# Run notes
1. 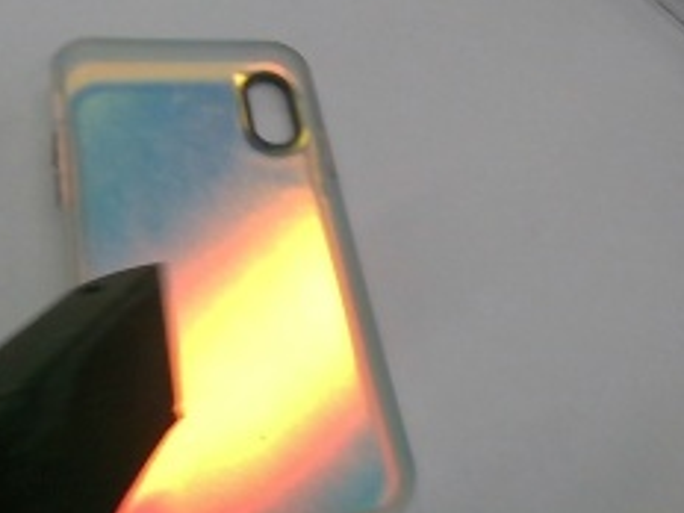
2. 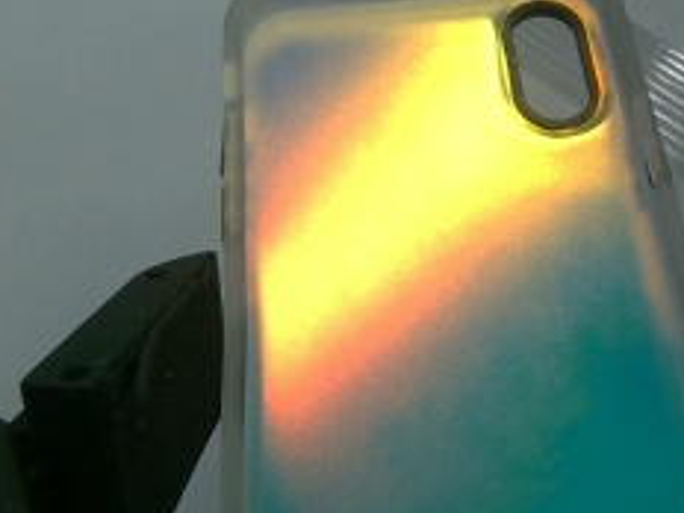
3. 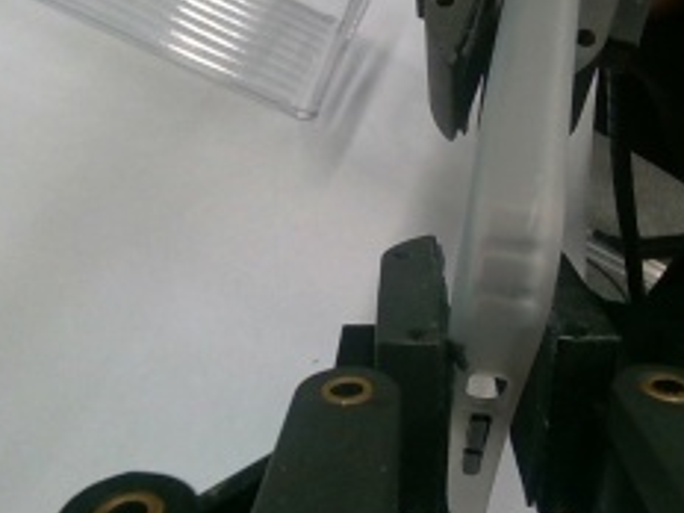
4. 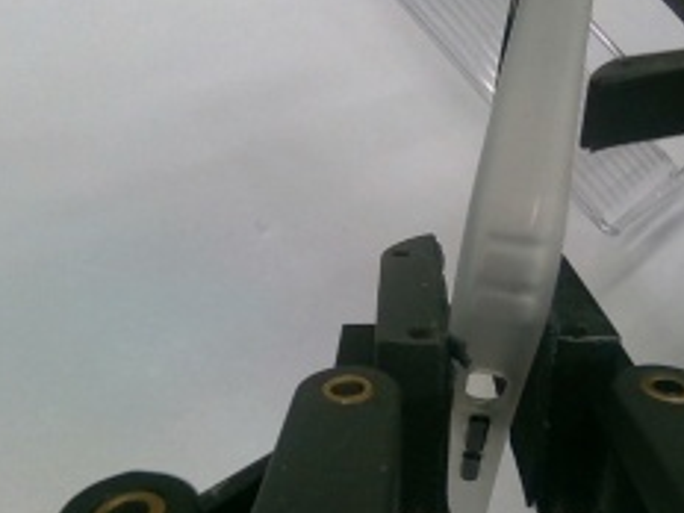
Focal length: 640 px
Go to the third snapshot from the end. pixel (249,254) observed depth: 9.5 cm
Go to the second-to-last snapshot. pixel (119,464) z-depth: 19.8 cm
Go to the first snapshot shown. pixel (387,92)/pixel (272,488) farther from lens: pixel (387,92)
